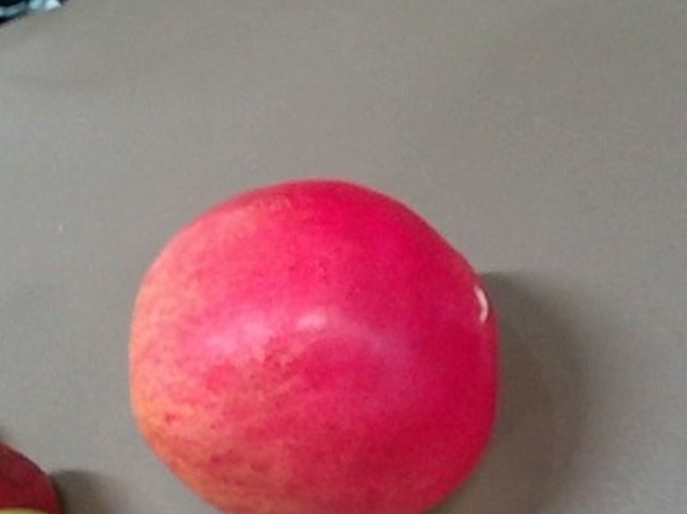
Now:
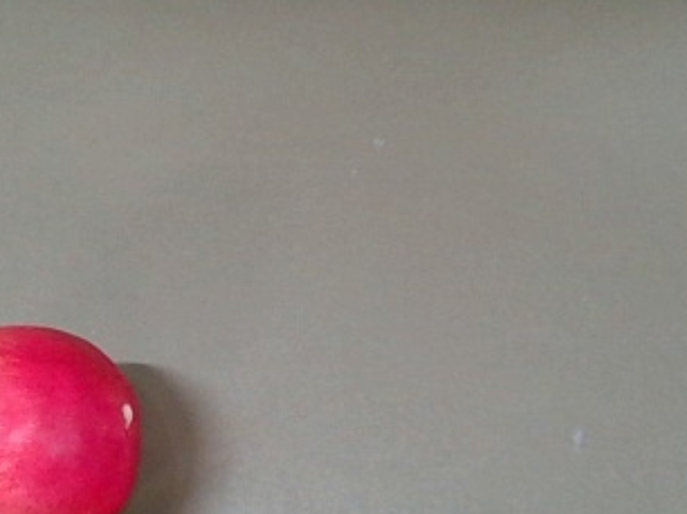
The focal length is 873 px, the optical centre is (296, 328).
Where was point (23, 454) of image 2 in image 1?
[325, 332]
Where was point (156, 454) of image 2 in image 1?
[517, 393]
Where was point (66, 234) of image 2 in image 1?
[361, 139]
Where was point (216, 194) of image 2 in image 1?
[573, 38]
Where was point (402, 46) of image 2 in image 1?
out of view
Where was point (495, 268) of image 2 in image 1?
out of view
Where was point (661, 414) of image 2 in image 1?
out of view
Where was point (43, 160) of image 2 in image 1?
[327, 66]
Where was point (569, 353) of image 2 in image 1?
out of view
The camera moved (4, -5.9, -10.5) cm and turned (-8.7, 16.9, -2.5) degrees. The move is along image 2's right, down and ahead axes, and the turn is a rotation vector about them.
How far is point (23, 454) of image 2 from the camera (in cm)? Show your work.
Match in image 1: (325, 332)
Lens distortion: small
With the camera's turn undone = (325, 332) rotated by (8.7, -16.9, 2.5) degrees = (63, 191)
Disparity in y = 191 − 454 = -263 px
Pixels from centre = 191 − 328 = -137 px
Depth = (focal length × move down − pixels from centre × move ahead) / disparity = (873 × (-5.9) − (-137) × (-10.5)) / (-263) = (-5150.7 − 1438.5) / (-263) = -6589.2 / (-263) = 25.1 cm
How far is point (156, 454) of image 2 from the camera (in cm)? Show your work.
Match in image 1: (517, 393)
Lens distortion: small
With the camera's turn undone = (517, 393) rotated by (8.7, -16.9, 2.5) degrees = (254, 263)
Disparity in y = 263 − 454 = -191 px
Pixels from centre = 263 − 328 = -65 px
Depth = (focal length × move down − pixels from centre × move ahead) / disparity = (873 × (-5.9) − (-65) × (-10.5)) / (-191) = (-5150.7 − 682.5) / (-191) = -5833.2 / (-191) = 30.5 cm
